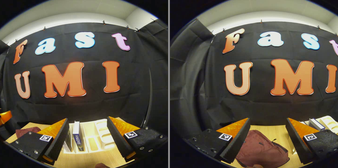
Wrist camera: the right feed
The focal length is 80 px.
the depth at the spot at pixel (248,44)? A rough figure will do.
Depth: 0.58 m.
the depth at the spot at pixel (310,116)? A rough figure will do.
Depth: 0.51 m.
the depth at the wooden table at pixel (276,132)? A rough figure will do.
Depth: 0.52 m.
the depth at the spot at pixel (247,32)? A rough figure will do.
Depth: 0.58 m.
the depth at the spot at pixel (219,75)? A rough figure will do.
Depth: 0.68 m.
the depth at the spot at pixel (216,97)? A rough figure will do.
Depth: 0.68 m.
